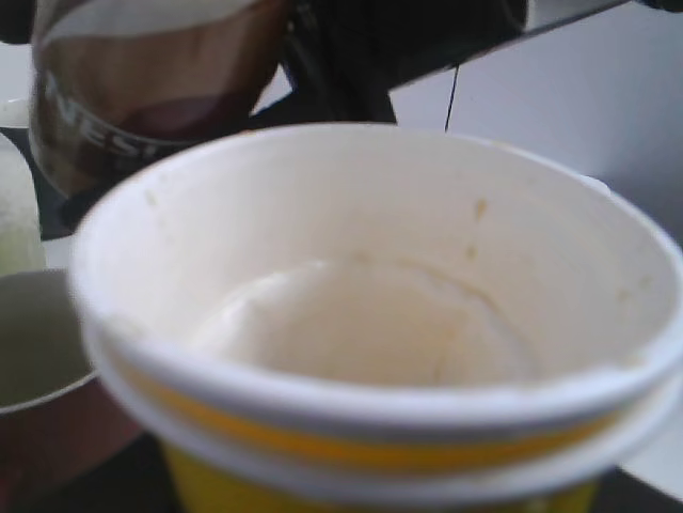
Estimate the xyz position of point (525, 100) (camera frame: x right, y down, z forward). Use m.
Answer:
(0.243, -0.182, 0.699)

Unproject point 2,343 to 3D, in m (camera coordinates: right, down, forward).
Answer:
(-0.139, 0.043, 0.218)

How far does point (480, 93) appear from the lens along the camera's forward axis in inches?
28.03

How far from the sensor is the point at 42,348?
0.223 meters

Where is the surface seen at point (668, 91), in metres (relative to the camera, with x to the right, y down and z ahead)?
(0.392, -0.176, 0.635)

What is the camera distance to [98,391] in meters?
0.173

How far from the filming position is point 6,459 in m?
0.157

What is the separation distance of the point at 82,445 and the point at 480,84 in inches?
25.95

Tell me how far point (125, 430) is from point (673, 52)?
69.2cm

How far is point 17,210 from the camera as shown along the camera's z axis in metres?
0.258

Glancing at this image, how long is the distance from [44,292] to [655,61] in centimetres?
68.1

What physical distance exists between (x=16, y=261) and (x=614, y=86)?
0.666 meters

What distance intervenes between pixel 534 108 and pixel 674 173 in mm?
192

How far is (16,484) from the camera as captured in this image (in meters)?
0.158

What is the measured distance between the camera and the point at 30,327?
221 millimetres

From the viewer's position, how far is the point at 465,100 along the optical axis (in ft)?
2.368

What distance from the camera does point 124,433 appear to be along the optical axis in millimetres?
183
